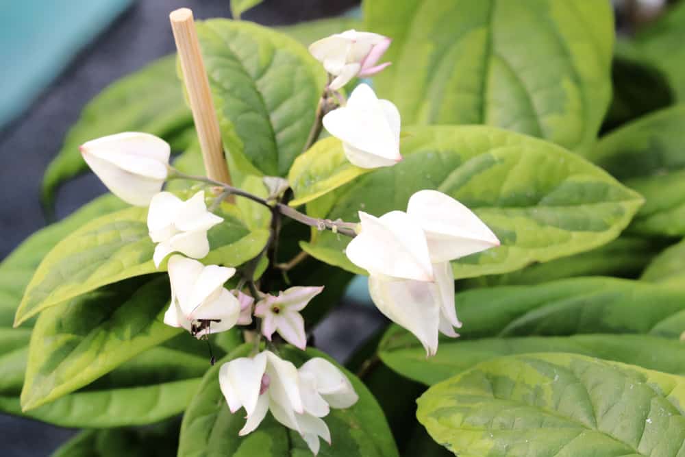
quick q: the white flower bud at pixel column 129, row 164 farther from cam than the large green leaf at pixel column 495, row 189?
No.

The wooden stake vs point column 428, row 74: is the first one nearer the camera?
Yes.

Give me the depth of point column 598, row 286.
33.4 cm.

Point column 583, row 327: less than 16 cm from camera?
No.

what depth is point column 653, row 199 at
37.8 cm.

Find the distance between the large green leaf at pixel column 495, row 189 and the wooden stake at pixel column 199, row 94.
8.9 cm.

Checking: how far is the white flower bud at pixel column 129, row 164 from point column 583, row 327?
14.8 cm.

